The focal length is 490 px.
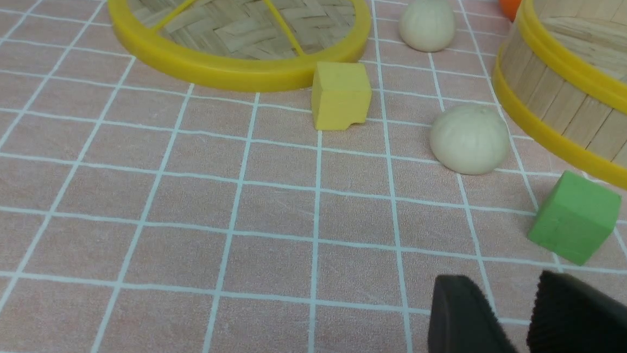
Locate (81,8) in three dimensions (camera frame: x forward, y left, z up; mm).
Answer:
(424, 198, 143)

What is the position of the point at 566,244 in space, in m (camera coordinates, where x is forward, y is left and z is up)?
(0.287, -0.148, -0.040)

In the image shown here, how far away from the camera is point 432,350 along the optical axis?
0.111 metres

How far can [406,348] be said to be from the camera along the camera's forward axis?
0.790 ft

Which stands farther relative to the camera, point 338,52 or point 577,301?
point 338,52

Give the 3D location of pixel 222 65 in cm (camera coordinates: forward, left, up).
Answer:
(36.3, 6.7, 8.2)

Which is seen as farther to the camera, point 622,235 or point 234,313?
point 622,235

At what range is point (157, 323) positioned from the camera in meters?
0.232

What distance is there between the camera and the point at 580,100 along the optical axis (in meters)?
0.340

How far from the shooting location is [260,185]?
307 mm

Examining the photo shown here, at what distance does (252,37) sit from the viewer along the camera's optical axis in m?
0.385

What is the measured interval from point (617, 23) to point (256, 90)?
359 millimetres

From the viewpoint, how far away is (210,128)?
338mm

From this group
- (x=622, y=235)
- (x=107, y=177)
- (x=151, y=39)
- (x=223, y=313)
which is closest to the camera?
(x=223, y=313)

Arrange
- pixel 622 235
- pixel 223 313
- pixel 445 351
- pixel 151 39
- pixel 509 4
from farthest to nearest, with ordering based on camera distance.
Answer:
pixel 509 4 > pixel 151 39 > pixel 622 235 > pixel 223 313 > pixel 445 351

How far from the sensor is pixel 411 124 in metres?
0.373

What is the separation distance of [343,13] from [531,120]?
0.596ft

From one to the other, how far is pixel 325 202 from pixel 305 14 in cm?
18.9

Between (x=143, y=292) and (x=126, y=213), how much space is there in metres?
0.054

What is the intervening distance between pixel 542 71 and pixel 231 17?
0.238 m

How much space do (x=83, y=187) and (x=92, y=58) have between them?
0.136 metres

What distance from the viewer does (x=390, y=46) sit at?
449 millimetres

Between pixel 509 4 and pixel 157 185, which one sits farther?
pixel 509 4
